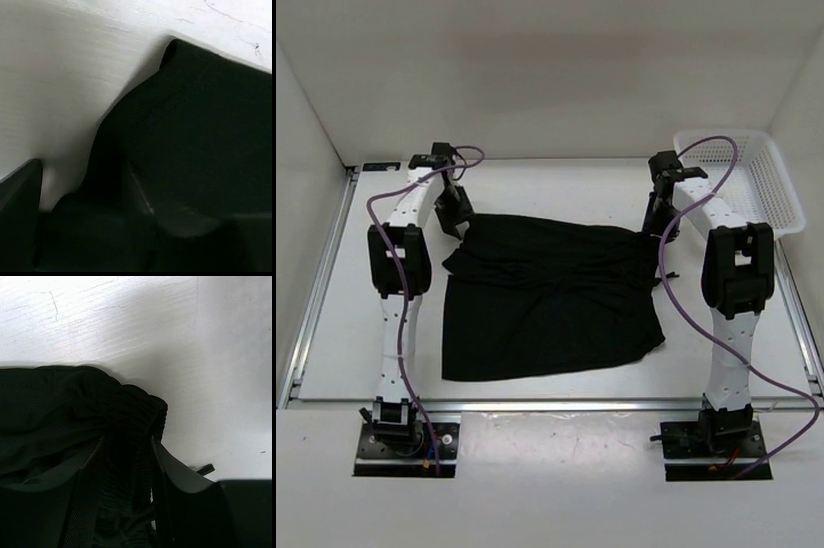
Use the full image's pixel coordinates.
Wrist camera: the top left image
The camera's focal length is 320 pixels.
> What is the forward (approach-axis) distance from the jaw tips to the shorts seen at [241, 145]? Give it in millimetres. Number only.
12
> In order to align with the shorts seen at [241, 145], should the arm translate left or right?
right
